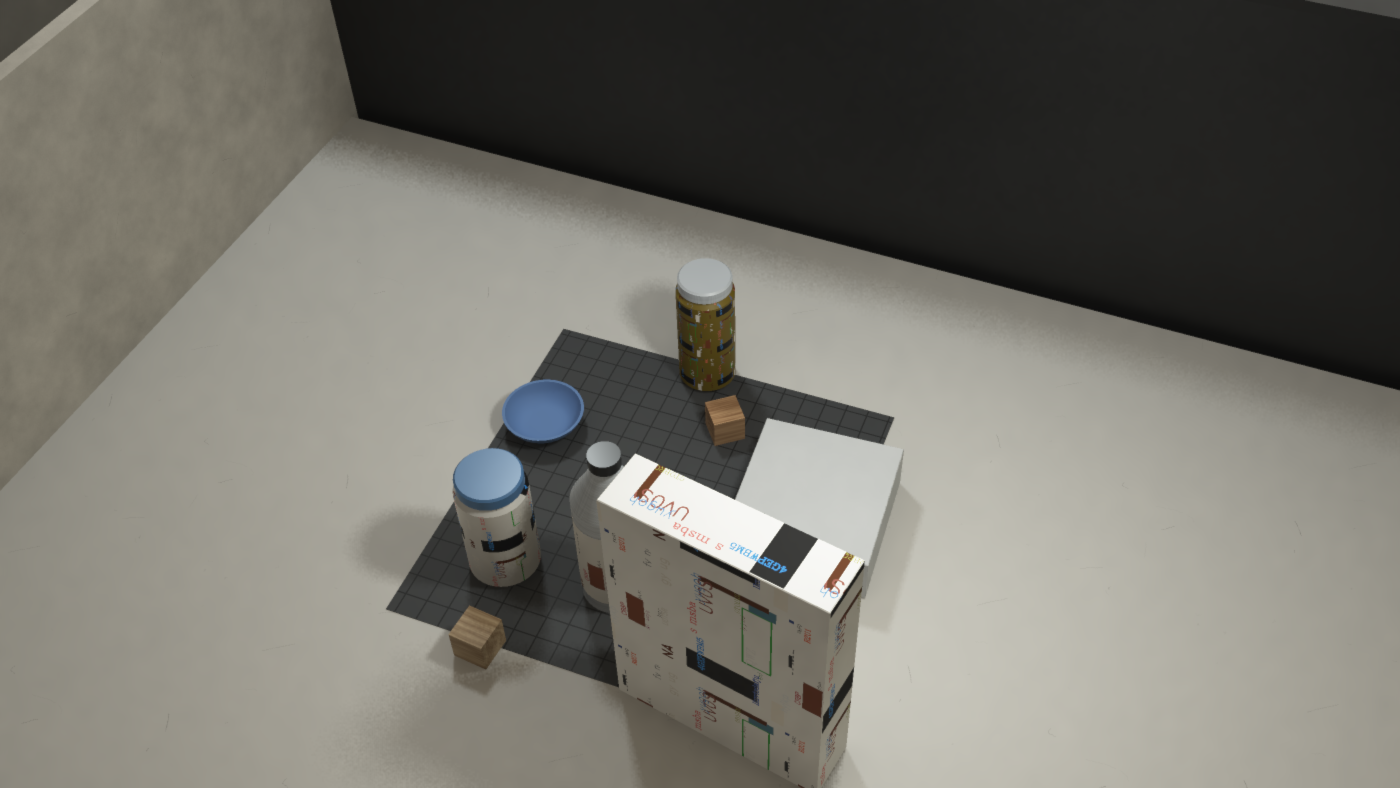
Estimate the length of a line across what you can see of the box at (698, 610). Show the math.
Actual span ≈ 22.0 cm
Edges: (605, 567), (852, 683)
Span in the image = √((852 − 605)² + (683 − 567)²) = 273 px
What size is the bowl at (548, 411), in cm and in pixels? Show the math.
Actual span ≈ 8.6 cm
Edges: (502, 411), (583, 411)
Span in the image = 583 − 502 = 81 px
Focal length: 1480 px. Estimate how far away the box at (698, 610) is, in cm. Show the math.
Distance from the camera = focal length × actual span ÷ span in the image = 1480 × 22.0 ÷ 273 = 119.3 cm
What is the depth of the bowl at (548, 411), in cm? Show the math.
Distance from the camera = focal length × actual span ÷ span in the image = 1480 × 8.6 ÷ 81 = 157.1 cm
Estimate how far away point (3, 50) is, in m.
3.35
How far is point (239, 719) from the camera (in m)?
1.34
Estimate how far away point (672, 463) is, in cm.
152.9
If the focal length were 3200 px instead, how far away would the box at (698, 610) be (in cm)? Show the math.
Distance from the camera = focal length × actual span ÷ span in the image = 3200 × 22.0 ÷ 273 = 257.9 cm
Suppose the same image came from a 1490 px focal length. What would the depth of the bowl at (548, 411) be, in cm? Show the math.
Distance from the camera = focal length × actual span ÷ span in the image = 1490 × 8.6 ÷ 81 = 158.2 cm
